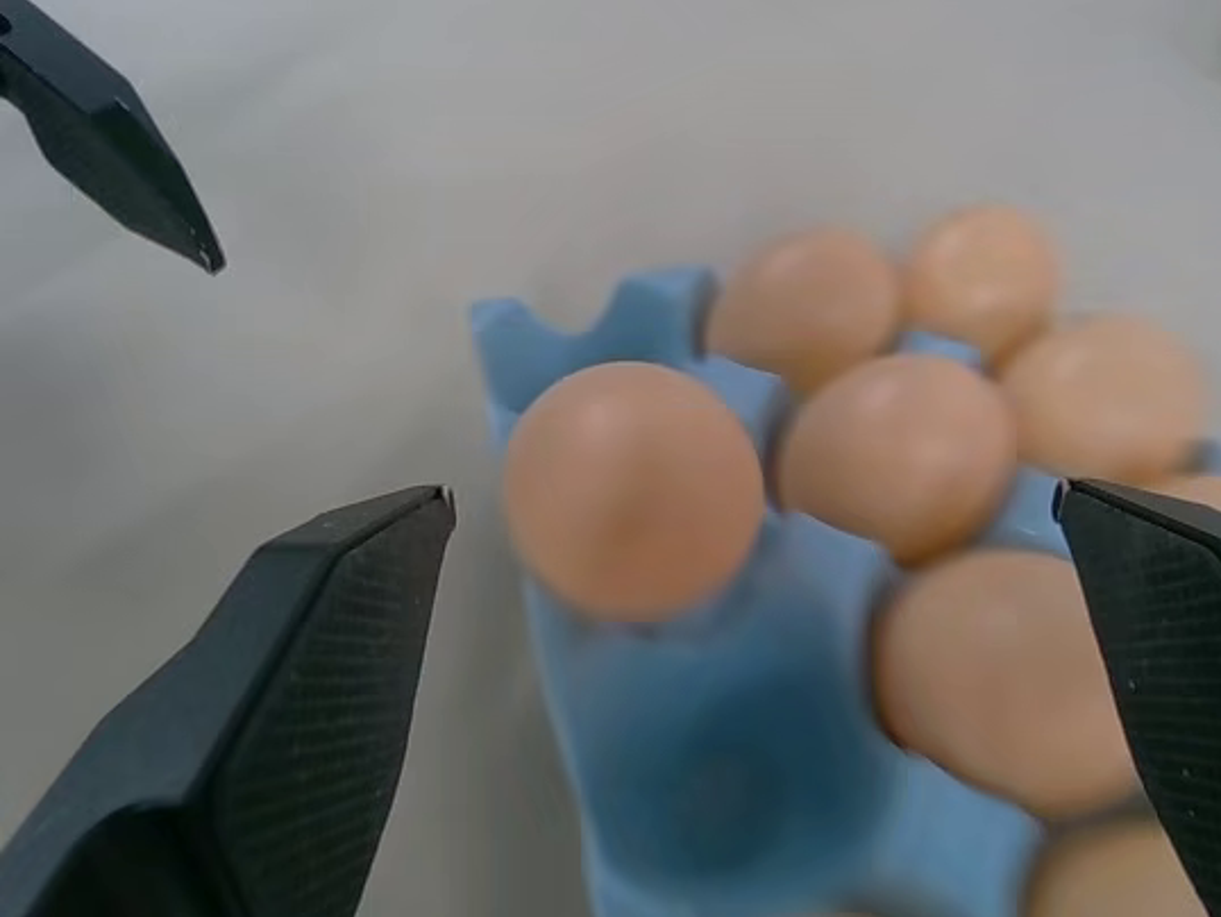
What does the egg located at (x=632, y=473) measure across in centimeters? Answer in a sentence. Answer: For the egg located at (x=632, y=473), the width is 4.7 centimeters.
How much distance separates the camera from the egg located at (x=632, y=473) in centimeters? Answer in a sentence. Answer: The egg located at (x=632, y=473) appears at a camera distance of 14.6 centimeters.
